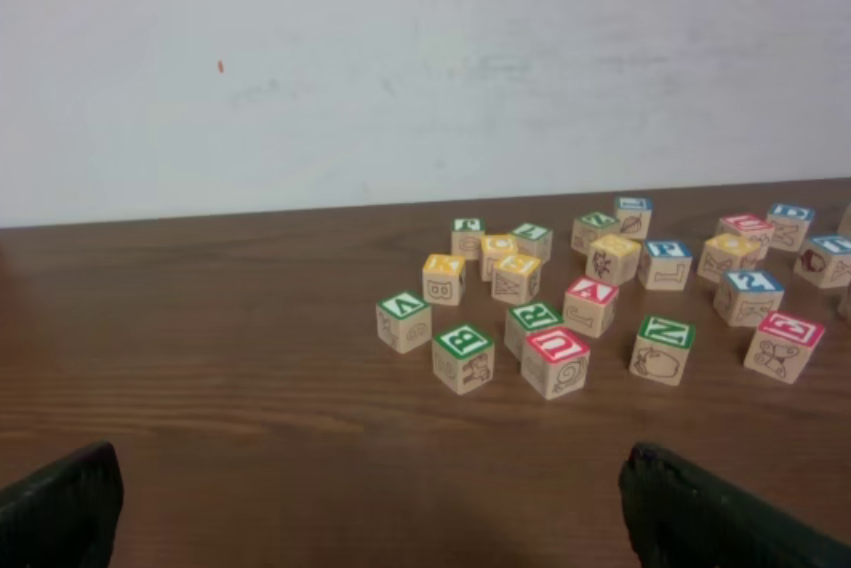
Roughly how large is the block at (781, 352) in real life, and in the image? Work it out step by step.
Real size ≈ 3.9 cm
Opposite edges: (772, 376), (795, 318)
Apparent size = √((795 − 772)² + (376 − 318)²) = 62 px
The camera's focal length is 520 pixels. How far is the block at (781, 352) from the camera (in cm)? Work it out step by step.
Depth = focal length × real size / apparent size = 520 × 3.9 / 62 = 32.7 cm
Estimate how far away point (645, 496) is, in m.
0.08
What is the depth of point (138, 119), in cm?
58.4
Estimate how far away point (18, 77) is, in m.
0.56
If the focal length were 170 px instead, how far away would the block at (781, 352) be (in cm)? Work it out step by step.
Depth = focal length × real size / apparent size = 170 × 3.9 / 62 = 10.7 cm
